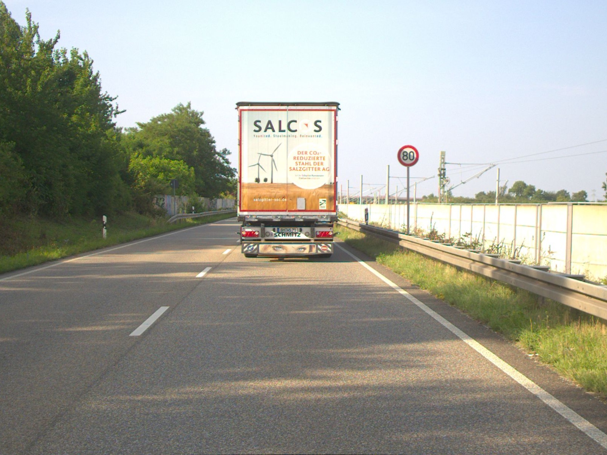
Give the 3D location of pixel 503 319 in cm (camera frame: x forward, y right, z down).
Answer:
(1615, 249, 113)

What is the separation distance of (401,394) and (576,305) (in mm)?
3956

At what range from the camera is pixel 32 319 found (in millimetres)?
16871

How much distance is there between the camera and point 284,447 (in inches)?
325

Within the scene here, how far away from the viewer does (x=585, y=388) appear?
35.7 feet

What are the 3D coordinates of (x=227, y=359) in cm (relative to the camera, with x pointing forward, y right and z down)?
(1285, -75, 129)

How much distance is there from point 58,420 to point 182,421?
86 centimetres

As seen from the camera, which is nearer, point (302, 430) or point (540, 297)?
point (302, 430)

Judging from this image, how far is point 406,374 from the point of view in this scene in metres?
11.9

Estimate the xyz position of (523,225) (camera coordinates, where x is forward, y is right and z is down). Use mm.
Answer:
(66976, 11311, -131)

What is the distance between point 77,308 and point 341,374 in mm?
7716

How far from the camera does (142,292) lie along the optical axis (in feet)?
73.5

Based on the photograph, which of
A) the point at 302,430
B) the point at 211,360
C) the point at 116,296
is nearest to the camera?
the point at 302,430

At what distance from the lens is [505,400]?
1031 centimetres

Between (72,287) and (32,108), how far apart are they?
33.3m

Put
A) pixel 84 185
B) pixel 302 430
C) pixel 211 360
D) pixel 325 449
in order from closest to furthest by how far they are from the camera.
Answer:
pixel 325 449
pixel 302 430
pixel 211 360
pixel 84 185

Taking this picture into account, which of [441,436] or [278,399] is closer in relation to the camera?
[441,436]

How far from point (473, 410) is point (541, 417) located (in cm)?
57

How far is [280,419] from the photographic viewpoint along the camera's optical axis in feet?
30.5

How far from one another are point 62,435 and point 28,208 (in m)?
43.3

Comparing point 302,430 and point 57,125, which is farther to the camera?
point 57,125

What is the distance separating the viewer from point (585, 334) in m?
14.2

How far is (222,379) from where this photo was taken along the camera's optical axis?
1118 cm
